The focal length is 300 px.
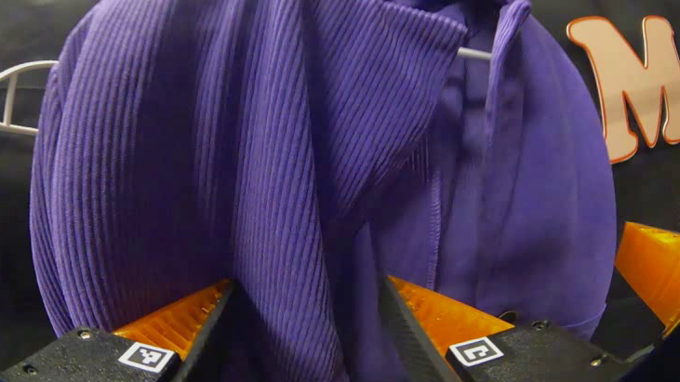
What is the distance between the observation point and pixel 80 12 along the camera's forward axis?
277mm

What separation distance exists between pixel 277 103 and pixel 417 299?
11.0 centimetres

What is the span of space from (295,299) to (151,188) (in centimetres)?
7.4

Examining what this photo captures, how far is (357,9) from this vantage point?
0.347ft

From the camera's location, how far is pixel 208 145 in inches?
4.15

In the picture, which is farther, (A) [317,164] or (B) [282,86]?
(A) [317,164]

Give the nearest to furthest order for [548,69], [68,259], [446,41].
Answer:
[68,259] → [446,41] → [548,69]

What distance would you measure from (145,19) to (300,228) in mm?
108

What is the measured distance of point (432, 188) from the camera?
15.8 cm

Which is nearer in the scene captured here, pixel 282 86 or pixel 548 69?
pixel 282 86

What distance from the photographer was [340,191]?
0.124 meters

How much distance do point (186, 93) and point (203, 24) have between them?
0.111 ft

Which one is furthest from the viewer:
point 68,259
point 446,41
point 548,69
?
point 548,69

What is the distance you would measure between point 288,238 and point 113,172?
0.069 metres

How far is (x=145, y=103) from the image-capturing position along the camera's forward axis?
0.084 m

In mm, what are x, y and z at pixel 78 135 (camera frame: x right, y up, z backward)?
(-89, 18, -71)

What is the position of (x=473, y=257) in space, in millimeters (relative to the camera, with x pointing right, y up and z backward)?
(85, -50, -171)

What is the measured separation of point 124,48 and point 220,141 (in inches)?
2.21

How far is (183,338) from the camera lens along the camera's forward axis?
8.2cm

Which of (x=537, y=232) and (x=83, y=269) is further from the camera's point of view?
(x=537, y=232)

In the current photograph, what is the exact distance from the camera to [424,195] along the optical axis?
159 millimetres

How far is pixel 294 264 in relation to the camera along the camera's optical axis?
0.359 feet

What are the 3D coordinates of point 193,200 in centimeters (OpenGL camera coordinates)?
(-5.9, -0.6, -11.1)
